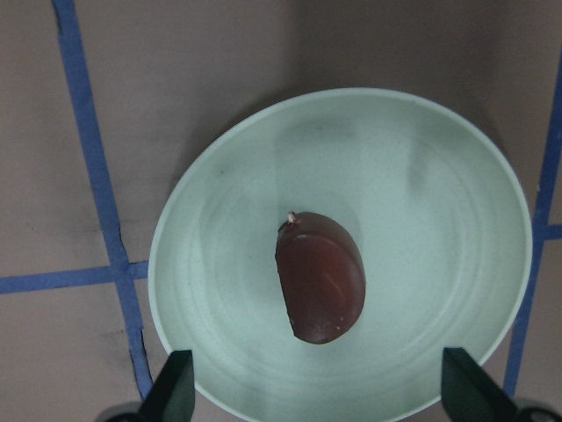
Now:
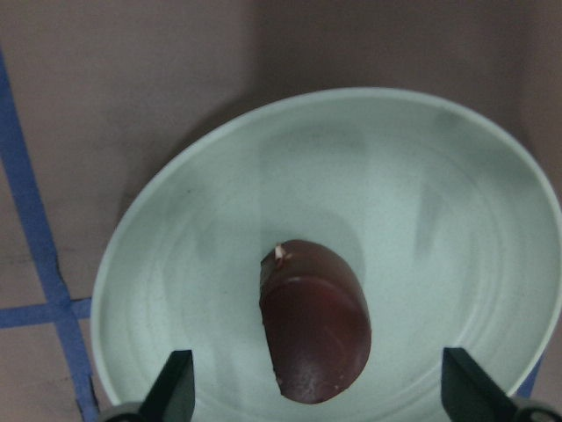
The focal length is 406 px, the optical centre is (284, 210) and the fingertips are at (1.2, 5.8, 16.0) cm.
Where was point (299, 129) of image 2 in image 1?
[306, 123]
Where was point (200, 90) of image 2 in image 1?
[230, 95]
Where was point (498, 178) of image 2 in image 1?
[467, 160]
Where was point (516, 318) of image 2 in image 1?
[495, 282]
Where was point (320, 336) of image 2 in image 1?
[322, 282]
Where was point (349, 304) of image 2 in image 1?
[346, 257]
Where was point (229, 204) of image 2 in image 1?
[253, 184]
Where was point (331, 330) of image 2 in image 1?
[332, 277]
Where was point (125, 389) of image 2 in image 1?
[171, 333]
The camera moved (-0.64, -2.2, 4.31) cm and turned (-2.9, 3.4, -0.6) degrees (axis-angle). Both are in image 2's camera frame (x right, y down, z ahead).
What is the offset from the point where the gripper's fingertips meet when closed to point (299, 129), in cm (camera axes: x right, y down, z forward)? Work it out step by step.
In image 1: (306, 123)
Lens distortion: small
With the camera's turn undone = (306, 123) rotated by (2.9, -3.4, 0.6) degrees = (283, 102)
Disparity in y = 102 - 129 = -27 px
Pixels from centre = 102 - 210 = -108 px
Depth = (focal length * move down - pixels from centre * move ahead) / disparity = (406 * (-2.2) - (-108) * 4.31) / (-27) = (-893.2 - (-465.48)) / (-27) = -427.72 / (-27) = 15.8 cm
Right of the camera = (x - centre x) * depth / focal length = (299 - 284) * 15.8 / 406 = 0.6 cm
Down from the camera = (y - centre y) * depth / focal length = (129 - 210) * 15.8 / 406 = -3.2 cm
Offset = (right, down, depth) - fingertips = (0.6, -3.2, 15.8) - (1.2, 5.8, 16.0) = (-0.6, -9.0, -0.2) cm
Would closing now pinch that exact spot? no
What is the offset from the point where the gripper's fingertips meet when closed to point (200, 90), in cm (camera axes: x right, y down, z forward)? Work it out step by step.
In image 1: (230, 95)
Lens distortion: small
With the camera's turn undone = (230, 95) rotated by (2.9, -3.4, 0.6) degrees = (206, 71)
Disparity in y = 71 - 90 = -19 px
Pixels from centre = 71 - 210 = -139 px
Depth = (focal length * move down - pixels from centre * move ahead) / disparity = (406 * (-2.2) - (-139) * 4.31) / (-19) = (-893.2 - (-599.09)) / (-19) = -294.11 / (-19) = 15.5 cm
Right of the camera = (x - centre x) * depth / focal length = (200 - 284) * 15.5 / 406 = -3.2 cm
Down from the camera = (y - centre y) * depth / focal length = (90 - 210) * 15.5 / 406 = -4.6 cm
Offset = (right, down, depth) - fingertips = (-3.2, -4.6, 15.5) - (1.2, 5.8, 16.0) = (-4.4, -10.4, -0.5) cm
Would closing now pinch that exact spot? no
